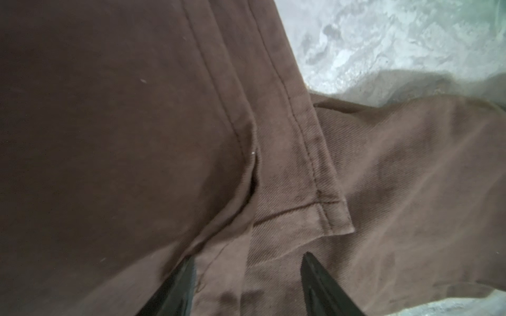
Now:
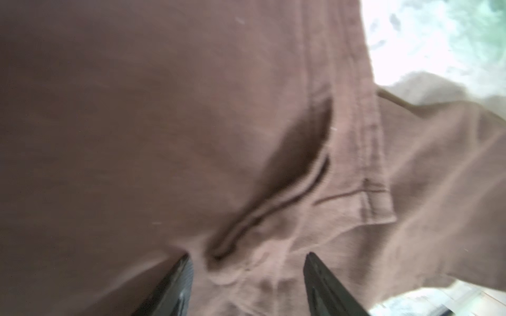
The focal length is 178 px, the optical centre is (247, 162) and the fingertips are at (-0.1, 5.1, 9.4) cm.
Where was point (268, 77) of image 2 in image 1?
[184, 117]
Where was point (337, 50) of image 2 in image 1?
[264, 76]
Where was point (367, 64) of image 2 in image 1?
[298, 82]
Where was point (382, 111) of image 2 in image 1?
[322, 123]
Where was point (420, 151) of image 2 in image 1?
[382, 156]
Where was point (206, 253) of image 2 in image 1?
[161, 277]
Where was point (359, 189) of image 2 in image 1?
[313, 202]
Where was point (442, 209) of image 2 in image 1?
[432, 211]
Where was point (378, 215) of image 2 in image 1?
[336, 227]
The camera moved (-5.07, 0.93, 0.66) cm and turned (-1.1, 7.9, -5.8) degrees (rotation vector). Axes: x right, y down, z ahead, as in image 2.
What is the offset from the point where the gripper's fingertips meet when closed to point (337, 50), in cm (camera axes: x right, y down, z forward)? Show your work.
Same point in image 1: (264, 76)
Lens distortion: small
With the camera's turn undone = (264, 76) rotated by (1.1, -7.9, 5.8) degrees = (248, 73)
Disparity in x = 248 - 337 = -89 px
Pixels from centre = 248 - 247 = 1 px
Depth = (focal length * move right - pixels from centre * move ahead) / disparity = (178 * (-5.07) - 1 * 0.66) / (-89) = (-902.46 - 0.66) / (-89) = -903.12 / (-89) = 10.1 cm
Right of the camera ≈ 5.1 cm
Down from the camera ≈ -6.0 cm
Offset = (right, down, depth) - fingertips = (5.1, -6.0, 10.1) - (-0.1, 5.1, 9.4) = (5.2, -11.1, 0.7) cm
Would closing now pinch that exact spot? no
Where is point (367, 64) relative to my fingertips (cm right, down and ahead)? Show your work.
Same point in image 1: (298, 82)
Lens distortion: small
With the camera's turn undone = (298, 82) rotated by (1.1, -7.9, 5.8) degrees = (280, 85)
Disparity in x = 280 - 367 = -87 px
Pixels from centre = 280 - 247 = 33 px
Depth = (focal length * move right - pixels from centre * move ahead) / disparity = (178 * (-5.07) - 33 * 0.66) / (-87) = (-902.46 - 21.78) / (-87) = -924.24 / (-87) = 10.6 cm
Right of the camera ≈ 7.2 cm
Down from the camera ≈ -5.5 cm
Offset = (right, down, depth) - fingertips = (7.2, -5.5, 10.6) - (-0.1, 5.1, 9.4) = (7.3, -10.6, 1.2) cm
Would closing now pinch that exact spot? no
